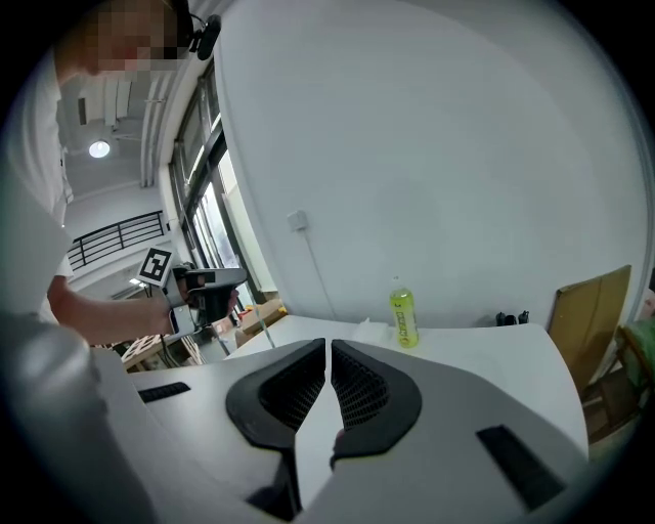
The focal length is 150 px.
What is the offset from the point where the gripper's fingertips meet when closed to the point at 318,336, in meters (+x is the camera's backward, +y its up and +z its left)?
(-0.508, -0.259, 0.035)

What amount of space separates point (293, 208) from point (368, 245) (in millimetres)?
403

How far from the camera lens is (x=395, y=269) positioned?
57.0 centimetres

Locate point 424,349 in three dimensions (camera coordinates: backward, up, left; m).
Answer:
(-0.361, -0.246, -0.268)

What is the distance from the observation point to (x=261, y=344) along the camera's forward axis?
68.5 cm

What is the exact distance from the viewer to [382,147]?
0.450 meters

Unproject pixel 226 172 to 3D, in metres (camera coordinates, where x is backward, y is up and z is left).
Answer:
(-1.455, 1.039, 1.181)

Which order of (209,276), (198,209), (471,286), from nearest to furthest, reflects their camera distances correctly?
(209,276) < (471,286) < (198,209)

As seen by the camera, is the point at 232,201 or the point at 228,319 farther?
the point at 228,319

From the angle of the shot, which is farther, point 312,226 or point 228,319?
point 228,319

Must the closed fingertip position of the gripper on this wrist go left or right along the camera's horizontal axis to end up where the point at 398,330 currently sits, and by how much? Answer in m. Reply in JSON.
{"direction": "right", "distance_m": 0.204}

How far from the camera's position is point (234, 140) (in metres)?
0.765

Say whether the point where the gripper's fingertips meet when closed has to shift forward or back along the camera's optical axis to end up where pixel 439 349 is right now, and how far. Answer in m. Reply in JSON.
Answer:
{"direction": "forward", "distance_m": 0.229}

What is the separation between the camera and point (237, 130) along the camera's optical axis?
0.728 m

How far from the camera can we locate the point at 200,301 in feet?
0.712

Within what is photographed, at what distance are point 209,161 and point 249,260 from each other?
1.361 m

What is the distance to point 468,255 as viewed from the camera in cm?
41.8

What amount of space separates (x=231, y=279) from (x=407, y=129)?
0.653 m

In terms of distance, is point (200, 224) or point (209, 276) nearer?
point (209, 276)

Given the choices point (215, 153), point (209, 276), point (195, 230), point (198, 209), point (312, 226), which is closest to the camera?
point (209, 276)

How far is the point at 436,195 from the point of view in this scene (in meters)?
0.420

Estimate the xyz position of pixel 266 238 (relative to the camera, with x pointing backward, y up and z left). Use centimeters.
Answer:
(-87.2, 13.7, 36.7)

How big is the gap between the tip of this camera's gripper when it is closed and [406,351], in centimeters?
41.3

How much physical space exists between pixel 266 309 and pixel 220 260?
163.2cm

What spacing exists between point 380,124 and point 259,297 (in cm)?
189.4

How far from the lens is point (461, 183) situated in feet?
1.203

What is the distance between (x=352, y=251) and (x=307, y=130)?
1.858ft
